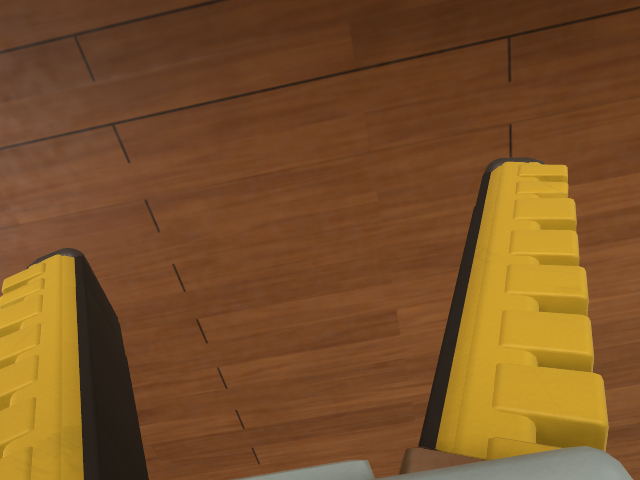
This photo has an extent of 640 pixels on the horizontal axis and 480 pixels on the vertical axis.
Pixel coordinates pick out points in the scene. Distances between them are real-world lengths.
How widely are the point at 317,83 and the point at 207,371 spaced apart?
4.088 ft

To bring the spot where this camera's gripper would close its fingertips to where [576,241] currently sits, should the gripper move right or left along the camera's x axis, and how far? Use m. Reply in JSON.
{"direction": "right", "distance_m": 0.055}

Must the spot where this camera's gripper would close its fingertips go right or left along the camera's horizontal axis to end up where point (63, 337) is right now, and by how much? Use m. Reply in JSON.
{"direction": "left", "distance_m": 0.043}

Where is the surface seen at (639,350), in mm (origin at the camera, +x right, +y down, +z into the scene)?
(1320, 457, 2073)

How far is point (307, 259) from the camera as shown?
180.0 cm

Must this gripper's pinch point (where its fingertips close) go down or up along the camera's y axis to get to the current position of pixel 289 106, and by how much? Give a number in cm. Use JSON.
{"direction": "up", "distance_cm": 40.7}

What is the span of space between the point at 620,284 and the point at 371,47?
1306 millimetres

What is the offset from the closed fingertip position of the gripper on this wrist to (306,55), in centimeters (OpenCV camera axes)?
(-3.0, -53.4, 130.5)

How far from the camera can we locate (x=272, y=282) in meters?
1.847

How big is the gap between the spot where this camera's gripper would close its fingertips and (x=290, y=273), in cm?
169.6

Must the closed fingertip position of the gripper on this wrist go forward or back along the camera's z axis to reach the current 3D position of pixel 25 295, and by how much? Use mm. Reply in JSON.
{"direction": "back", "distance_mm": 23}

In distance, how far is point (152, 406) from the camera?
85.04 inches

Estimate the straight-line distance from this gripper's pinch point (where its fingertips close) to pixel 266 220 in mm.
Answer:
1586

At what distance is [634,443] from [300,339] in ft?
5.622

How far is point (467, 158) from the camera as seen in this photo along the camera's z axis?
1.620m

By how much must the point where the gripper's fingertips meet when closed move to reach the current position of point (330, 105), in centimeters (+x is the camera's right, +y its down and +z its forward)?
(4.1, -41.0, 138.0)

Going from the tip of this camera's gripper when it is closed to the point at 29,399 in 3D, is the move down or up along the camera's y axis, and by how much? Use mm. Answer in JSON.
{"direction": "down", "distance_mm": 25}

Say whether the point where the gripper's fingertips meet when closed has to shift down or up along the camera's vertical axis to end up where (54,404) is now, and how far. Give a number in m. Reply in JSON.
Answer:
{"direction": "down", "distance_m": 0.025}

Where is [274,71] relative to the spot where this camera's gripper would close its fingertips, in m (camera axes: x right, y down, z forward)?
(-0.124, -0.495, 1.325)

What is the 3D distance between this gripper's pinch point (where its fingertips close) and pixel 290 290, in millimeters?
1740
